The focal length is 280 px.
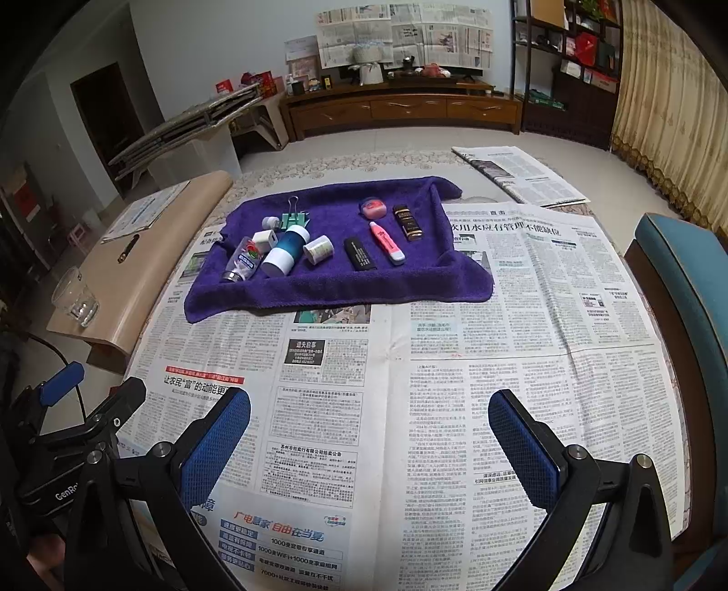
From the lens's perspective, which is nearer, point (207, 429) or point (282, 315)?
point (207, 429)

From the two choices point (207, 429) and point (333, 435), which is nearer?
point (207, 429)

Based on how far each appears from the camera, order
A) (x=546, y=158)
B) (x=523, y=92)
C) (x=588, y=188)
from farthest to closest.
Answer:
(x=523, y=92)
(x=546, y=158)
(x=588, y=188)

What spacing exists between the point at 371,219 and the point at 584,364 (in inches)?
13.55

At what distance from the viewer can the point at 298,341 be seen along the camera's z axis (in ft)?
0.982

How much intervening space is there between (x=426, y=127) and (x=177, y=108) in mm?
2457

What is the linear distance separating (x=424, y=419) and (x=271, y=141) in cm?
223.3

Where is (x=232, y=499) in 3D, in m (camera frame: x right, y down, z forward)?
(-0.131, 0.182, 0.200)

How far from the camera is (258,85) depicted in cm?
130.1

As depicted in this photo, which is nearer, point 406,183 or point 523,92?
point 406,183

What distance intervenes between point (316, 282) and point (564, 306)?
0.294m

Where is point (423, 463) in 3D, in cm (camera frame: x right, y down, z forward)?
(4.6, 13.1, 21.1)

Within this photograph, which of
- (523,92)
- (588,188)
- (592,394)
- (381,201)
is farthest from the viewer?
(523,92)

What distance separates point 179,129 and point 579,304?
166.1 cm

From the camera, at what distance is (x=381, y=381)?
0.262 meters

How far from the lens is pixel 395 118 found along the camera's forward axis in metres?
1.728

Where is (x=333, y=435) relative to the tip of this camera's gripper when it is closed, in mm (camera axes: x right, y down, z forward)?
(-33, 77, 106)

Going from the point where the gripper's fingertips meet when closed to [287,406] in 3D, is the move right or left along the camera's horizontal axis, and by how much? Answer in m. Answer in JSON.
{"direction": "left", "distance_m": 0.081}

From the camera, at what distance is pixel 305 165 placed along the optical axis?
583mm

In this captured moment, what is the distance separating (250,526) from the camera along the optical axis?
18.4 cm

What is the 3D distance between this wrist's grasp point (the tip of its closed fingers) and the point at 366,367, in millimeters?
144

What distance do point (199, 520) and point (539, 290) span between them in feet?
1.521

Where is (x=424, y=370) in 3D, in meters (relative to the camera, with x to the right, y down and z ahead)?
(0.053, 0.058, 0.263)

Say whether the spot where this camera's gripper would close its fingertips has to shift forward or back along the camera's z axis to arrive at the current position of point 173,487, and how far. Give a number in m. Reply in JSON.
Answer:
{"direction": "back", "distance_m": 0.082}

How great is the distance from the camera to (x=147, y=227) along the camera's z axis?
0.454 m

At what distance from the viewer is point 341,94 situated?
1632mm

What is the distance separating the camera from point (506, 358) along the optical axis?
0.846 feet
